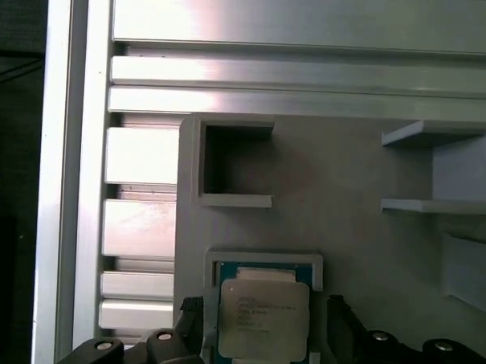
The distance from the camera to the point at x=311, y=189 is 167mm.
From the lens, the cpu seen at x=263, y=311 is about 151mm away.
From the viewpoint of this photo, the point at x=39, y=45 is 1054mm away.
Looking through the camera, the point at x=50, y=46 is about 177mm away.
The point at x=36, y=0 appears at a camera distance of 1060mm.
Along the camera's viewing axis, the point at x=329, y=243 is 166mm out.
